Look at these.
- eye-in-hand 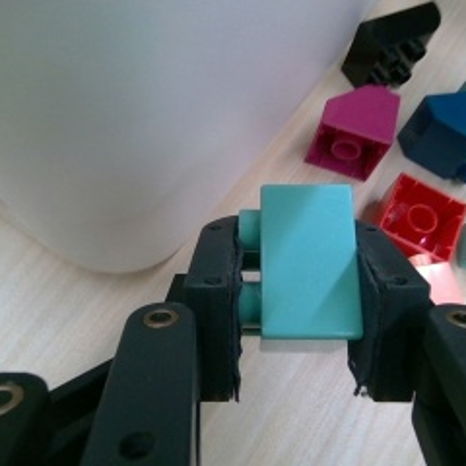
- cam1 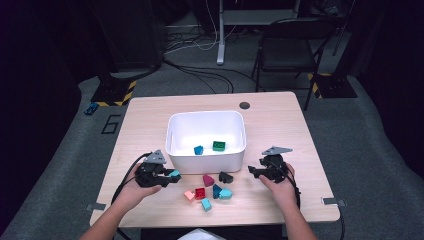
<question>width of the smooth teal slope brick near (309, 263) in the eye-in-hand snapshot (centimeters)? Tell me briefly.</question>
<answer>Roughly 2cm.</answer>
